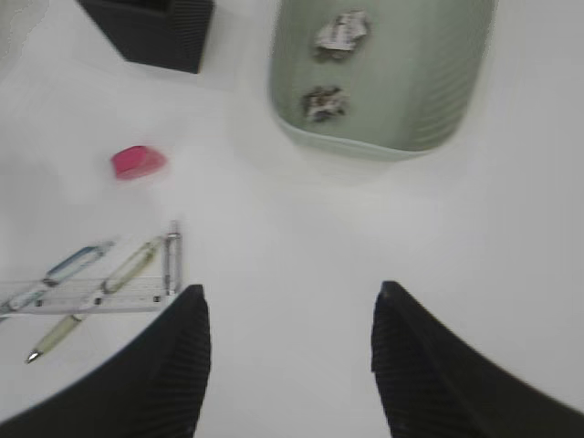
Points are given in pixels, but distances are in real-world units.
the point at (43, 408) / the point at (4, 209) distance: 41.0 cm
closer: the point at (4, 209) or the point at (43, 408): the point at (43, 408)
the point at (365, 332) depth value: 39.6 cm
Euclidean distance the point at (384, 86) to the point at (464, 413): 38.6 cm
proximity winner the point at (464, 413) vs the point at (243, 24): the point at (464, 413)
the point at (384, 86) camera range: 41.9 cm
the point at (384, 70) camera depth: 42.1 cm
